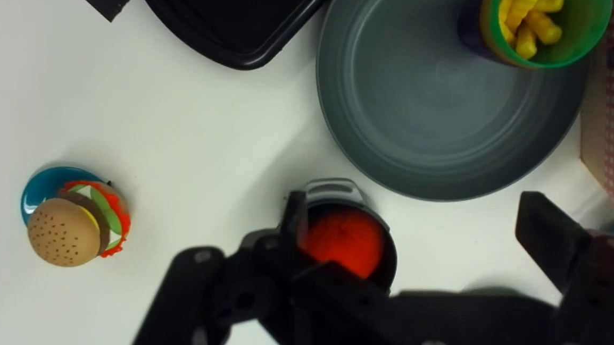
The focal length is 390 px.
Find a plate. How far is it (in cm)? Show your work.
Pixel: (429, 106)
Opposite edges: (316, 81), (586, 81)
Size in the image = 586 − 316 = 270 px
Real size ≈ 25.7 cm
Distance = focal length × real size / size in the image = 390 × 25.7 / 270 = 37.1 cm
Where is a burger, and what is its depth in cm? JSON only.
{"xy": [65, 234], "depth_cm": 33.6}
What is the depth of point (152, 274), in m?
0.431
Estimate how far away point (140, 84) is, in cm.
38.1
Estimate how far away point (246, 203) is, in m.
0.415
